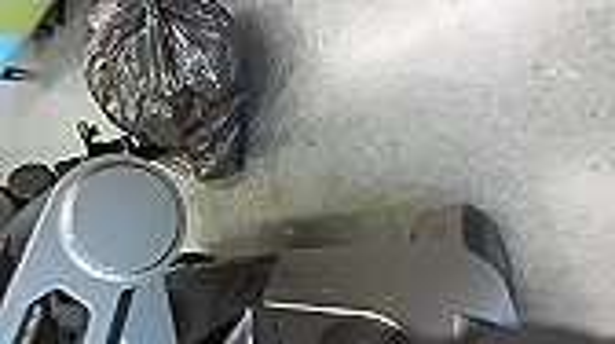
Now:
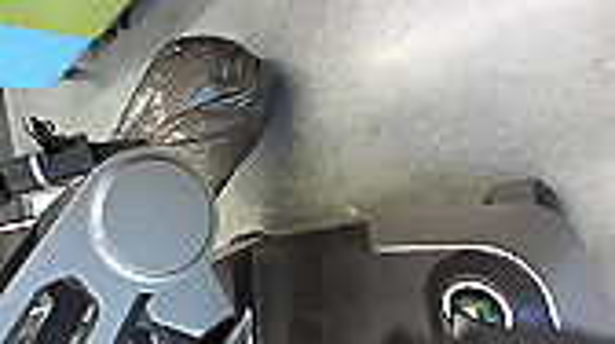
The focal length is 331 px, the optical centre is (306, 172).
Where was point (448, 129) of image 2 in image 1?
[382, 142]
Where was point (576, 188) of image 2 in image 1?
[516, 212]
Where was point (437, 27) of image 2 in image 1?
[368, 26]
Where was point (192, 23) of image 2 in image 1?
hidden
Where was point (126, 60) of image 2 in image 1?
[64, 60]
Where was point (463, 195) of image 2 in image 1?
[400, 217]
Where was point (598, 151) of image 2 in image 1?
[539, 171]
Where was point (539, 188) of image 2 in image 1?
[472, 216]
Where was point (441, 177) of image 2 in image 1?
[376, 196]
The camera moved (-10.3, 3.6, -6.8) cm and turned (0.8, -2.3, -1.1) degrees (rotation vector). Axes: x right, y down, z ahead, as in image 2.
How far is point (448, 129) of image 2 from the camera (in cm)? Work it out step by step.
In image 1: (382, 142)
Lens distortion: small
Without the rotation = (382, 142) rotated by (-0.8, 2.3, 1.1) degrees = (397, 148)
Parallax in x = 397 - 448 = -51 px
Pixels from centre = 397 - 306 = 91 px
Depth = (focal length × move right - pixels from centre × move ahead) / parallax = (331 × (-10.3) - 91 × (-6.8)) / (-51) = (-3409.3 - (-618.8)) / (-51) = -2790.5 / (-51) = 54.7 cm
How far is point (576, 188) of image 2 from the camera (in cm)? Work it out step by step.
In image 1: (516, 212)
Lens distortion: small
Without the rotation = (516, 212) rotated by (-0.8, 2.3, 1.1) degrees = (535, 222)
Parallax in x = 535 - 576 = -41 px
Pixels from centre = 535 - 306 = 229 px
Depth = (focal length × move right - pixels from centre × move ahead) / parallax = (331 × (-10.3) - 229 × (-6.8)) / (-41) = (-3409.3 - (-1557.2)) / (-41) = -1852.1 / (-41) = 45.2 cm
